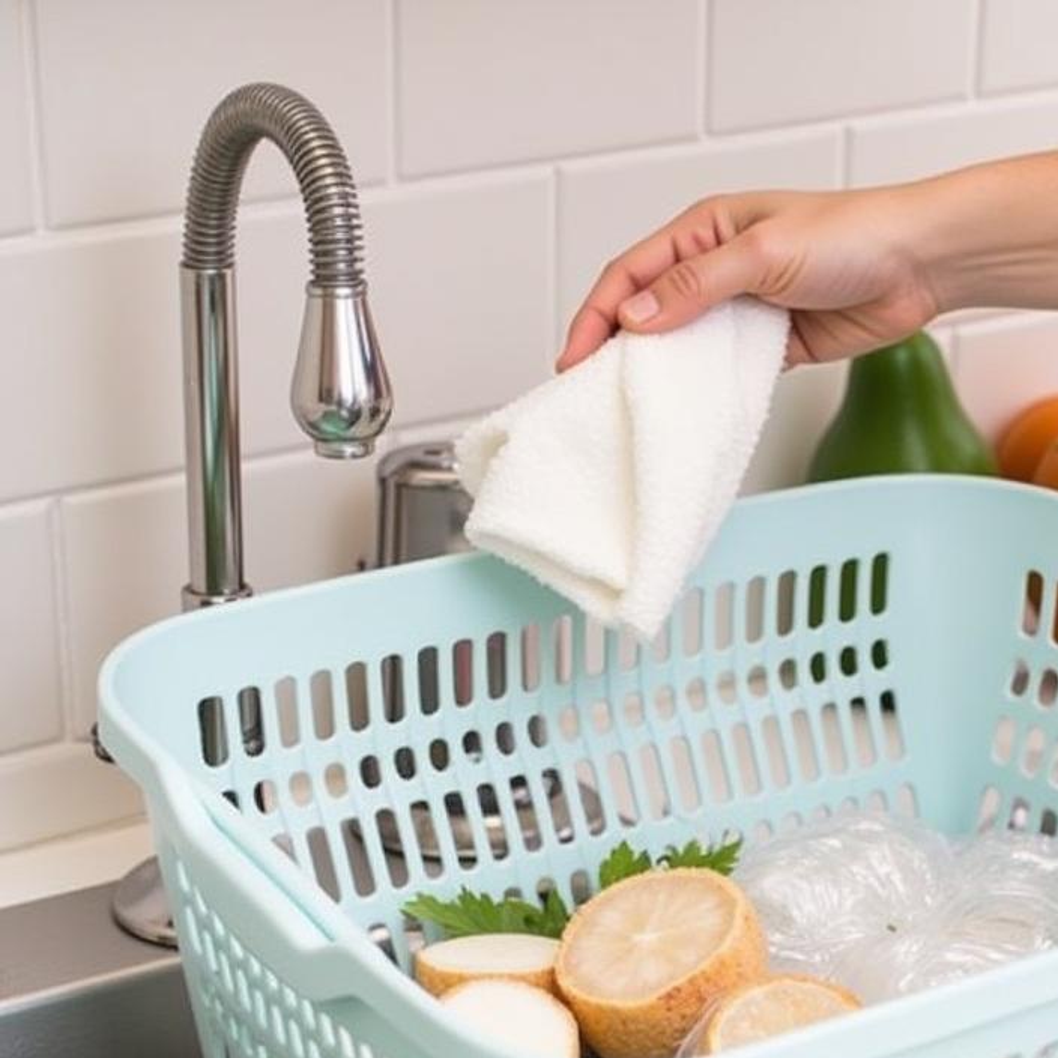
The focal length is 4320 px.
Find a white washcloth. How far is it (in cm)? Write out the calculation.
Position in the image: (625, 462)
Endpoints: (514, 564), (782, 311)
Span in the image = √((782 - 514)² + (564 - 311)²) = 369 px
Actual span ≈ 14.8 cm
Distance = focal length · actual span / span in the image = 4320 · 14.8 / 369 = 173.3 cm
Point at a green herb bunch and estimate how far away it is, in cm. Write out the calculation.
Position in the image: (550, 900)
Endpoints: (408, 915), (741, 845)
Span in the image = √((741 - 408)² + (915 - 845)²) = 340 px
Actual span ≈ 14.0 cm
Distance = focal length · actual span / span in the image = 4320 · 14.0 / 340 = 177.9 cm
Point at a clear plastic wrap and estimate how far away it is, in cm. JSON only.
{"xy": [912, 902], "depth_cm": 183.2}
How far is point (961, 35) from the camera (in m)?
2.144
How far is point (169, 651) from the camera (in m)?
1.710
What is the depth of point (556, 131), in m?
1.989
